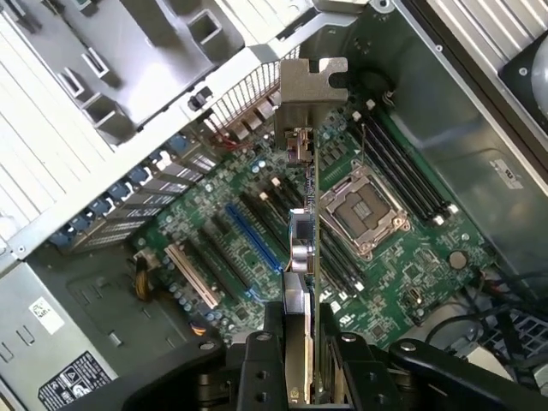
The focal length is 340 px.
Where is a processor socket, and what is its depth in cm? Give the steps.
Location: (360, 209)
Opposite edges: (338, 183), (384, 238)
Size in pixels = √((384 - 338)² + (238 - 183)²) = 72 px
True size ≈ 8.1 cm
Distance = focal length · true size / size in pixels = 340 · 8.1 / 72 = 38.2 cm
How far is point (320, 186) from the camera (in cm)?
38.4
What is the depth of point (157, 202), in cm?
34.9
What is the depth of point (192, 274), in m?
0.377
